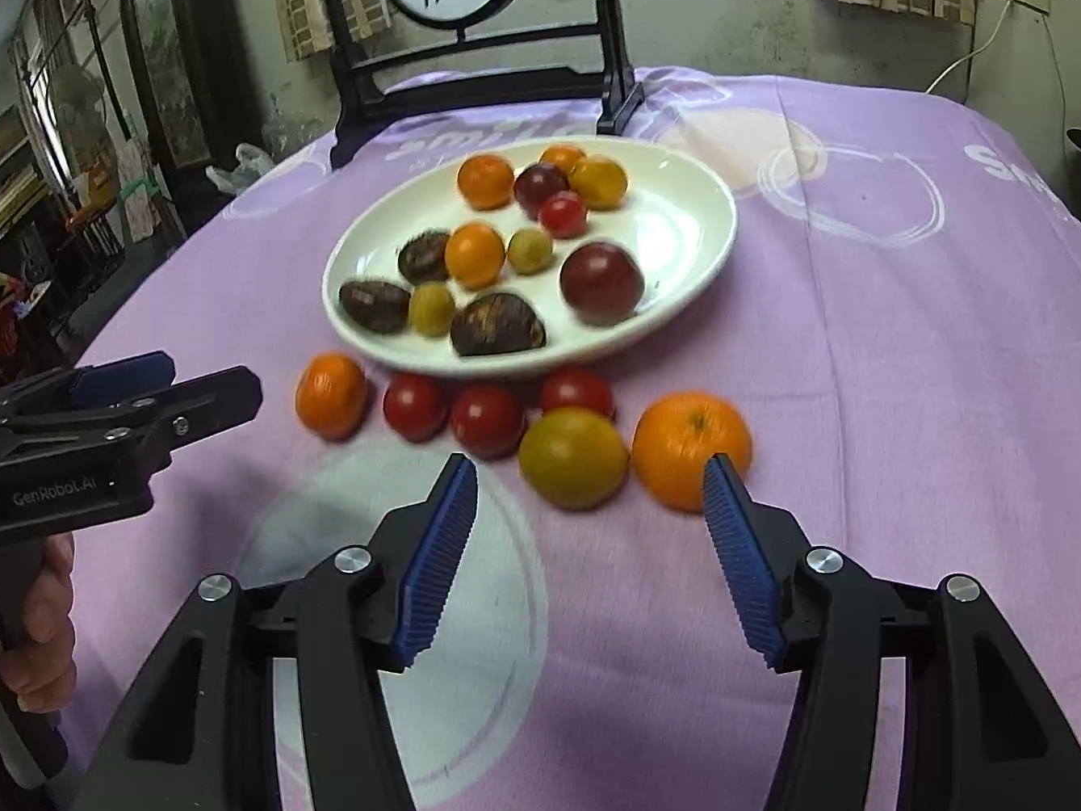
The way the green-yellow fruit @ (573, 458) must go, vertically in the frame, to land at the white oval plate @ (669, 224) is up.
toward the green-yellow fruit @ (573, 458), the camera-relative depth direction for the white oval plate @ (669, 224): closer
